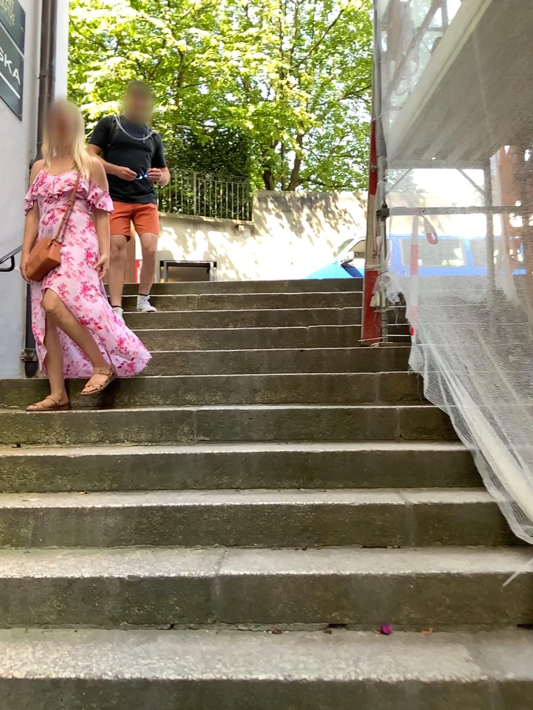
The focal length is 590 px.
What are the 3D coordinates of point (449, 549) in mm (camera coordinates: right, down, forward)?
(644, 694, 2094)

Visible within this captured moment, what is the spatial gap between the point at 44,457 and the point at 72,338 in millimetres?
712

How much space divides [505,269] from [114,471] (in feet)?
6.01

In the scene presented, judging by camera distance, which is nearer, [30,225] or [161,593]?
[161,593]

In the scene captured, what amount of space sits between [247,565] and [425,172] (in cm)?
211

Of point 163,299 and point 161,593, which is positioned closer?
point 161,593

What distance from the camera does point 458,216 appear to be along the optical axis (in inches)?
102

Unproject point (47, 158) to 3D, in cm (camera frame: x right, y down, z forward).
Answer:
(-120, -106, 323)

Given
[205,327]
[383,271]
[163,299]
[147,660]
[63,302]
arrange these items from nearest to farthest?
[147,660] → [63,302] → [383,271] → [205,327] → [163,299]

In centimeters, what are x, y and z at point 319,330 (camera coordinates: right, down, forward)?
(35, -16, 405)

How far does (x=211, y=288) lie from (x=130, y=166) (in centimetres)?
116

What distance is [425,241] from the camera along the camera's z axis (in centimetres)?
301

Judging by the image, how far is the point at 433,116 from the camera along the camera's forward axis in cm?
289

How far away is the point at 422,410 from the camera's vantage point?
303cm

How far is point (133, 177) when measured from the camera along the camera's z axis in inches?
168

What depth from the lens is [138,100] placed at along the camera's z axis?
4.27 meters

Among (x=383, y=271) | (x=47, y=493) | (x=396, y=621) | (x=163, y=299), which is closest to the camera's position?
(x=396, y=621)

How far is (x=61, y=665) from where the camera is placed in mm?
1690

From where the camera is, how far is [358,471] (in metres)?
2.58

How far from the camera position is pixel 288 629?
6.17 ft

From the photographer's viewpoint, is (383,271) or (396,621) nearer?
(396,621)

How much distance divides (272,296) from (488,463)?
2.68m

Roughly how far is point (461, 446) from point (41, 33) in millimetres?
3747
